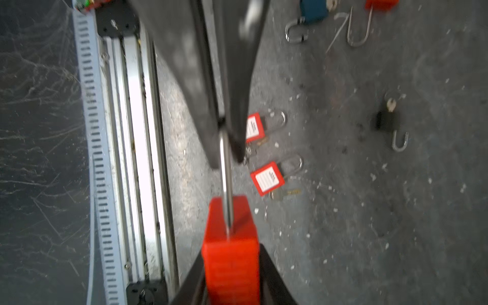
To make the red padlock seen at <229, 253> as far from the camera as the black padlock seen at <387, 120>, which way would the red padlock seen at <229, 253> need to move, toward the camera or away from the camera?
away from the camera

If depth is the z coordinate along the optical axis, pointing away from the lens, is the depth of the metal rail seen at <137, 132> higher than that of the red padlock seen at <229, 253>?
yes

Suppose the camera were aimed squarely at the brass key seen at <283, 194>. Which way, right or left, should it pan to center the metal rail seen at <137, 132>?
left

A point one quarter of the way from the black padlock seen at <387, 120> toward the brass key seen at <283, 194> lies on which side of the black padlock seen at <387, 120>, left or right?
left

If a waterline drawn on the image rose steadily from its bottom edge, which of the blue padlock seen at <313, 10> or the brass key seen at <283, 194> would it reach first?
the brass key

